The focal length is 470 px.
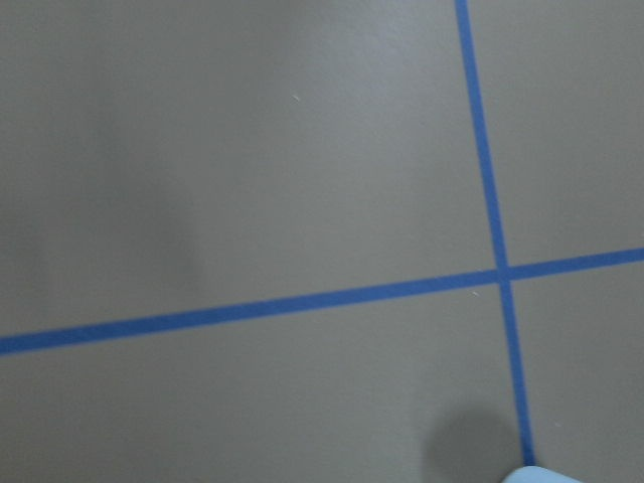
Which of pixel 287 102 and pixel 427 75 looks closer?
pixel 287 102

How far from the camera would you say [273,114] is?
304 mm

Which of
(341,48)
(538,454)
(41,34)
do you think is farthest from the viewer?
(538,454)

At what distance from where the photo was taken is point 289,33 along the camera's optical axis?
30.9 centimetres

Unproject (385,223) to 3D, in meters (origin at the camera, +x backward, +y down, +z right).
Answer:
(-0.319, -0.013, 0.044)

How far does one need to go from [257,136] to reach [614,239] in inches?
11.18

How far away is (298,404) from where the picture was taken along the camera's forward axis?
0.300 m

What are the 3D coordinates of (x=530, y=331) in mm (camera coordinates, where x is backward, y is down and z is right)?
(-342, 64, 153)

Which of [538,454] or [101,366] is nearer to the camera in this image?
[101,366]

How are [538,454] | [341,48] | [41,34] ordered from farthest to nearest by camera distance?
[538,454] → [341,48] → [41,34]

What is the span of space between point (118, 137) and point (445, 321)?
0.244m

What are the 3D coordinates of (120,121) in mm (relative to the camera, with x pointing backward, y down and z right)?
(-282, -74, -122)

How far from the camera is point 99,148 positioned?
279mm

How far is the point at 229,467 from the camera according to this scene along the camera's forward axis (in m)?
0.288

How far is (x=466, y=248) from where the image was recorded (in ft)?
1.090

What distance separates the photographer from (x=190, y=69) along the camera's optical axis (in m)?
0.293

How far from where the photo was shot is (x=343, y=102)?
31.5 centimetres

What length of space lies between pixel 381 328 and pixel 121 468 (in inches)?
7.08

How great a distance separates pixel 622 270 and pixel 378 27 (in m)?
0.262

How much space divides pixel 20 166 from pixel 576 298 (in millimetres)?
384

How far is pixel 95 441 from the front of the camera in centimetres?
27.1

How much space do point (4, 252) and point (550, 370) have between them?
0.369 m

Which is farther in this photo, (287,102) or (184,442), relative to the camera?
(287,102)
